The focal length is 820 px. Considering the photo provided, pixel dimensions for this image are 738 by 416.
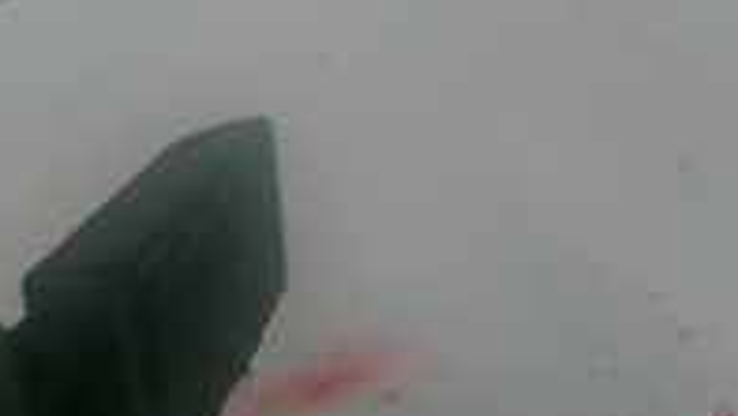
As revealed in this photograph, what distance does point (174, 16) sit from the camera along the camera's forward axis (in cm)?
21.6

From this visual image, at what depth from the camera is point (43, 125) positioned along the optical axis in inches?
7.49

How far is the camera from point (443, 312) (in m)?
0.176

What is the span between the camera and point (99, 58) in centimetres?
20.4

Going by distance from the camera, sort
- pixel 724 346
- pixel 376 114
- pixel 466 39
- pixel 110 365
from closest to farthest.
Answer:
pixel 110 365, pixel 724 346, pixel 376 114, pixel 466 39

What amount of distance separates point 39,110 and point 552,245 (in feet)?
0.390

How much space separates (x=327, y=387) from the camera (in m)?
0.163

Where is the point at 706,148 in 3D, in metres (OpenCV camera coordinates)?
(0.095, -0.017, 0.219)

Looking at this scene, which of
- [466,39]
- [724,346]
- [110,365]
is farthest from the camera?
[466,39]

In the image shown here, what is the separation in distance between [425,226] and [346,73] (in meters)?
0.050

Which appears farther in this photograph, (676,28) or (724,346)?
(676,28)

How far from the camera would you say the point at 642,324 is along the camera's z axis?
0.595 feet

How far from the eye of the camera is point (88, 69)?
20.2 cm

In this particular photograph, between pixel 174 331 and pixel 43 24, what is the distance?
0.157m

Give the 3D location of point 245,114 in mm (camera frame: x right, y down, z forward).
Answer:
(-28, -23, 201)

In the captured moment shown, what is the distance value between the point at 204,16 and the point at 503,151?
8.5cm

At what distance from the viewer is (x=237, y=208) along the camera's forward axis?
0.277ft

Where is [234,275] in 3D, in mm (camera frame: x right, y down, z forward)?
(-13, 6, 85)

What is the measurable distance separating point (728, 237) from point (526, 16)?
89 millimetres

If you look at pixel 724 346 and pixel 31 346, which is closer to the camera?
pixel 31 346

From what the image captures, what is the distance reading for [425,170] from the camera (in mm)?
199

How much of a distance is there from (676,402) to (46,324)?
0.141 metres

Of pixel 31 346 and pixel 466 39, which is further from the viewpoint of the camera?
pixel 466 39
